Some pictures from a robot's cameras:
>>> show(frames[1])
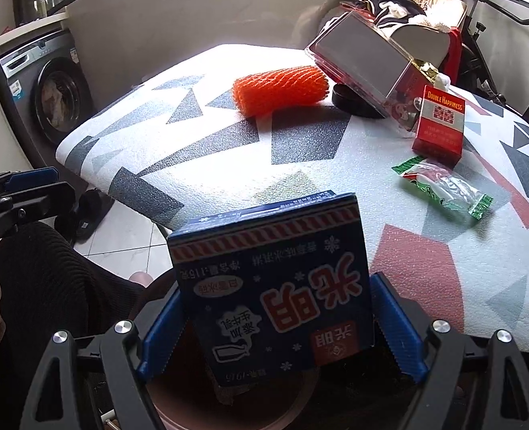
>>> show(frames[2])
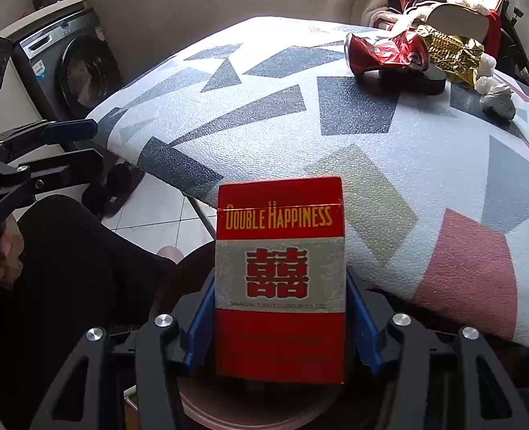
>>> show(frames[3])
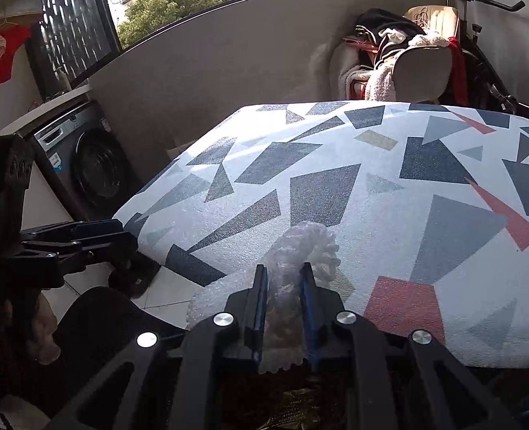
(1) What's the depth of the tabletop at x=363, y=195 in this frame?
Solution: 11.8 inches
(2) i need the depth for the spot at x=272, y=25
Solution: 39.2 inches
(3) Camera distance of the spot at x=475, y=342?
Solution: 4.9 inches
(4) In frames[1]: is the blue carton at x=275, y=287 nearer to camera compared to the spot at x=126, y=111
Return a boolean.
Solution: True
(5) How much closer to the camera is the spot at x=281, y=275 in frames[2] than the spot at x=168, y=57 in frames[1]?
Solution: 37.0 inches
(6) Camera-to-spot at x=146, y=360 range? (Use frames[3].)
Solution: 2.3 inches
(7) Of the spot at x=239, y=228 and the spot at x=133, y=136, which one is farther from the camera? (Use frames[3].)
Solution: The spot at x=133, y=136
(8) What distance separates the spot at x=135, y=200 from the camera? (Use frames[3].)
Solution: 20.3 inches
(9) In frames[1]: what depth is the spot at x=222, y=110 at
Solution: 12.4 inches
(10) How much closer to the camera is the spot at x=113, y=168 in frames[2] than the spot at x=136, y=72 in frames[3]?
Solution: 6.5 inches
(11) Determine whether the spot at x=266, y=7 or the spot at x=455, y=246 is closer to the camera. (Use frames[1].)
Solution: The spot at x=455, y=246
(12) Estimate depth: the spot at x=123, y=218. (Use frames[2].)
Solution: 34.6 inches
